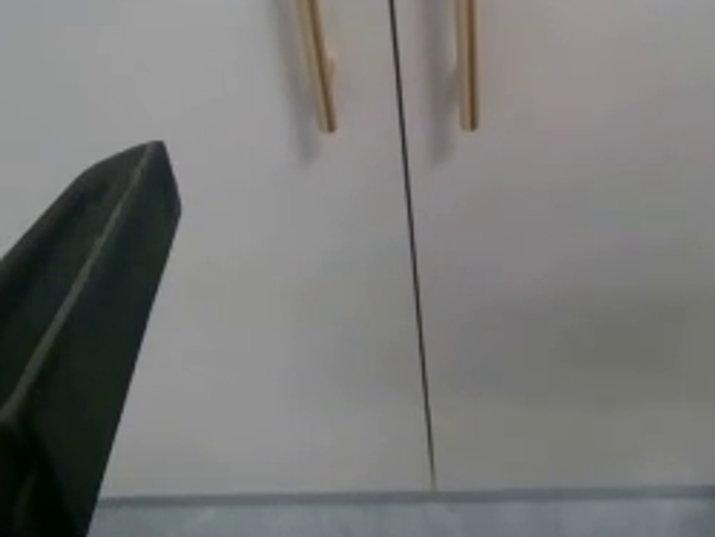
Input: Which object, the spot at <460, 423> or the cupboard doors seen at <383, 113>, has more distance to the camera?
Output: the spot at <460, 423>
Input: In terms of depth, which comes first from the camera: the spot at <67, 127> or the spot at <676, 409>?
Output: the spot at <67, 127>
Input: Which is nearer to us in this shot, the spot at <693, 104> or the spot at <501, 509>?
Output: the spot at <693, 104>
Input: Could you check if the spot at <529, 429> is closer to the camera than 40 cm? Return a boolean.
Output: false
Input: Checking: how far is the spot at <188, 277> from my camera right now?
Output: 65.4 cm
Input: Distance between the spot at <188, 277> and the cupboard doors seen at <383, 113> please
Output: 20.2 cm
